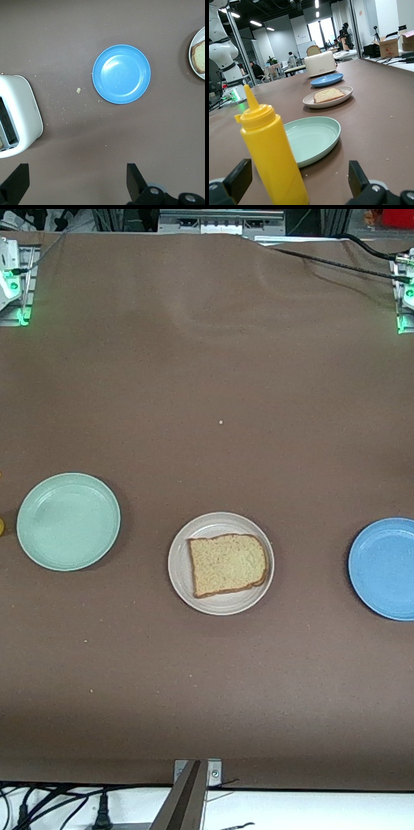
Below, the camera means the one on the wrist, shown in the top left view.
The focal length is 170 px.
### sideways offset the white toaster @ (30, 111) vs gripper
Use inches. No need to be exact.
7 inches left.

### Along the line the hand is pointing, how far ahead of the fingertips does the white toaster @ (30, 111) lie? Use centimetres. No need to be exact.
34 centimetres.

